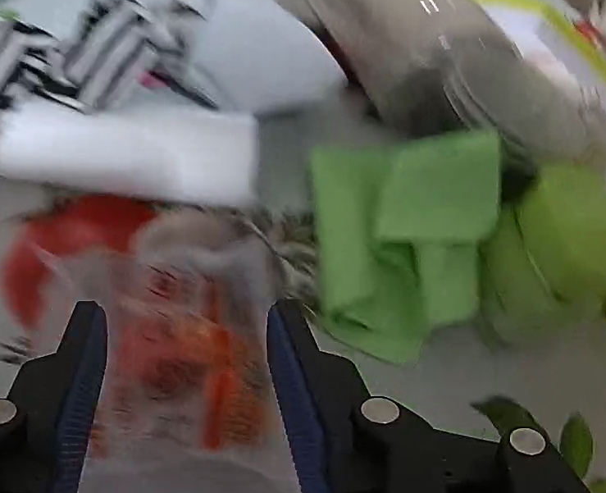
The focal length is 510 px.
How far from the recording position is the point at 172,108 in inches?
7.57

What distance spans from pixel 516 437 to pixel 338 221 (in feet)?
0.400

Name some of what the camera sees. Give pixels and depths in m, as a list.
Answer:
- white roll (125, 152): 0.174 m
- striped sock (19, 71): 0.163 m

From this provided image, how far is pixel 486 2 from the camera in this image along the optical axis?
34.9 centimetres

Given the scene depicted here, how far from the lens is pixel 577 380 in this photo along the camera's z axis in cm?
19.4

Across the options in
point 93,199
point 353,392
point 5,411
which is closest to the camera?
point 5,411

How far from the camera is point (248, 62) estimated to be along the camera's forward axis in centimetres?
19.7

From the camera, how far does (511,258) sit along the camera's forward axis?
171 mm

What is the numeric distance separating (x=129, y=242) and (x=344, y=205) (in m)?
0.082

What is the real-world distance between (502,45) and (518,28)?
0.211 meters

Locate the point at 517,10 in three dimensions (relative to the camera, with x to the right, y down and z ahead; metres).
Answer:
(0.190, -0.185, 0.365)

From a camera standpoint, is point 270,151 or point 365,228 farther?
point 270,151

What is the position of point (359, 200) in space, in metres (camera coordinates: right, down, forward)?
(0.022, -0.017, 0.195)

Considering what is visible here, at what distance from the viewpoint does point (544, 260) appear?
15.7 cm

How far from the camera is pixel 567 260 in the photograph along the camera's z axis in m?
0.150

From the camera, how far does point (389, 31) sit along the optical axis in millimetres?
218

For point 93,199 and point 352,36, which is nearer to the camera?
point 93,199

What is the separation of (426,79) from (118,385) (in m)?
0.174
